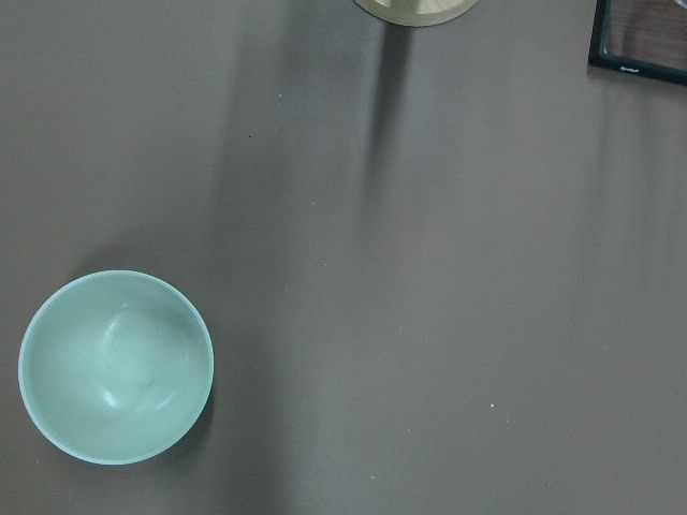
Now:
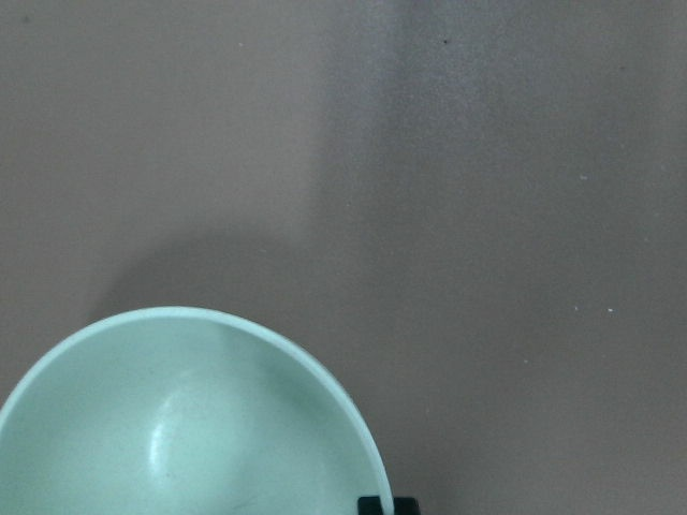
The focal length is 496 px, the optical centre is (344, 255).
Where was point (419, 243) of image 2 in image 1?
[238, 232]
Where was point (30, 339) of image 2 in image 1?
[32, 286]
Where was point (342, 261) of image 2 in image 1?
[200, 241]
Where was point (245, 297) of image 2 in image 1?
[150, 261]
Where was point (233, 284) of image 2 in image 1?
[144, 254]
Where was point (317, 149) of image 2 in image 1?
[187, 187]
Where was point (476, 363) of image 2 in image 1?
[265, 289]
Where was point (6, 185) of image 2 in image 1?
[18, 204]
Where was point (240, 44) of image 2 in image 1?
[147, 134]
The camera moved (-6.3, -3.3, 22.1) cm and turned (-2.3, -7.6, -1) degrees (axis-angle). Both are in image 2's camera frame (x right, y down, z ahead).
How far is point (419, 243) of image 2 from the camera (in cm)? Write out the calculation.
Match in image 1: (238, 232)
Lens distortion: small
With the camera's turn undone = (238, 232) rotated by (2.3, 7.6, 1) degrees = (306, 211)
Shift in x = 306 - 419 = -113 px
Pixels from centre = 306 - 344 = -38 px
Depth = (focal length * move right - pixels from centre * move ahead) / shift = (496 * (-6.3) - (-38) * 22.1) / (-113) = (-3124.8 - (-839.8)) / (-113) = -2285 / (-113) = 20.2 cm
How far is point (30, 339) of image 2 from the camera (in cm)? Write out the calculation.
Match in image 1: (32, 286)
Lens distortion: small
With the camera's turn undone = (32, 286) rotated by (2.3, 7.6, 1) degrees = (117, 260)
Shift in x = 117 - 30 = 87 px
Pixels from centre = 117 - 344 = -227 px
Depth = (focal length * move right - pixels from centre * move ahead) / shift = (496 * (-6.3) - (-227) * 22.1) / 87 = (-3124.8 - (-5016.7)) / 87 = 1891.9 / 87 = 21.7 cm
